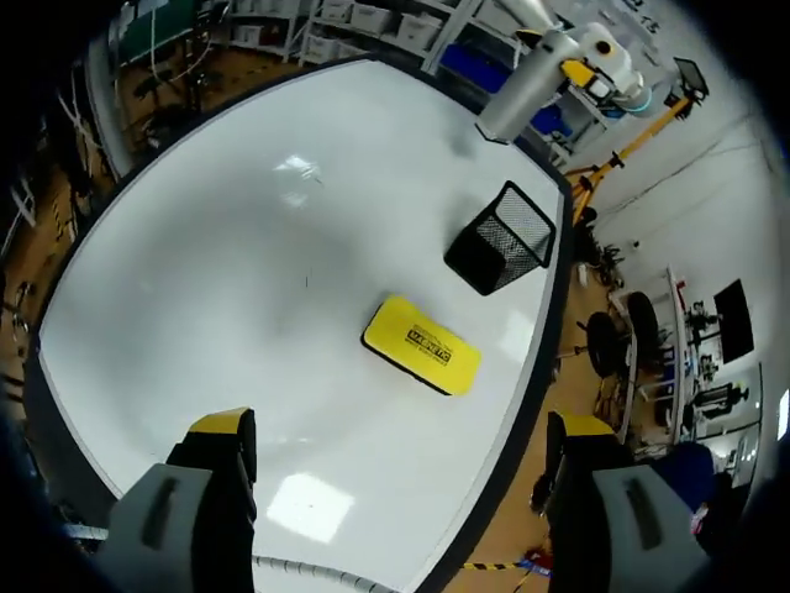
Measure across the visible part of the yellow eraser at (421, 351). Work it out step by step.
True span ~ 5.0 cm
Opposite edges: (408, 371), (438, 326)
Apparent span = sqrt((438 - 408)**2 + (371 - 326)**2) = 54 px
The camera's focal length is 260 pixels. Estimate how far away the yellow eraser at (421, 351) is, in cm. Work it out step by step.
Depth = focal length * true span / apparent span = 260 * 5.0 / 54 = 24.1 cm
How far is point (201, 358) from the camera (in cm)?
17.8
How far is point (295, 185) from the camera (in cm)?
26.0
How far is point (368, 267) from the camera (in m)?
0.261
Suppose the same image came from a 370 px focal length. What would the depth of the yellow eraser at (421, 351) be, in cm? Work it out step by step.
Depth = focal length * true span / apparent span = 370 * 5.0 / 54 = 34.3 cm
